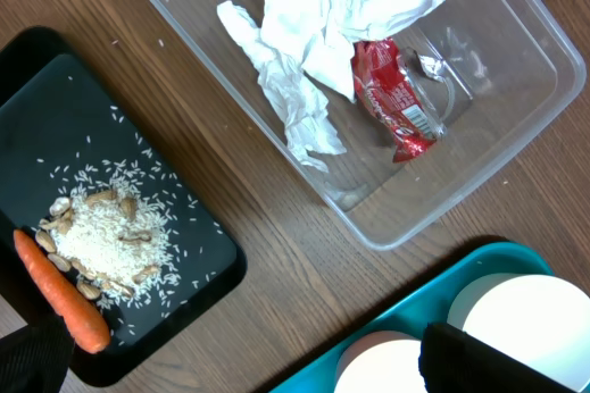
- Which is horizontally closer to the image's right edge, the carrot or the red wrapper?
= the red wrapper
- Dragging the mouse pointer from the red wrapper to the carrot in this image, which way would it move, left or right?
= left
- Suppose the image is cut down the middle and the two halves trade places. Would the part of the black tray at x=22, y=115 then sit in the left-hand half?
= no
